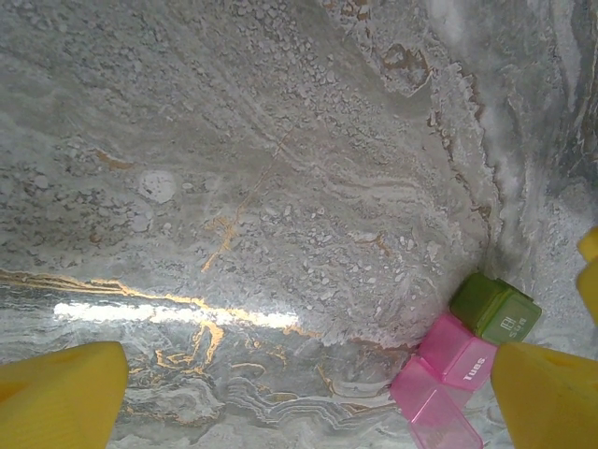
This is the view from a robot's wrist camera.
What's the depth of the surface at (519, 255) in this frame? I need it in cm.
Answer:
21 cm
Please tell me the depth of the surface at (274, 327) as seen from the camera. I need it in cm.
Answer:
15 cm
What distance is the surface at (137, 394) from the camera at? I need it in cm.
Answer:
14 cm
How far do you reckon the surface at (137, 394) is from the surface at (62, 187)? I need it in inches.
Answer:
3 in
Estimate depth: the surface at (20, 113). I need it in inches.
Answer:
4 in
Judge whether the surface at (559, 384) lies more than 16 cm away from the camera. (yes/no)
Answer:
no
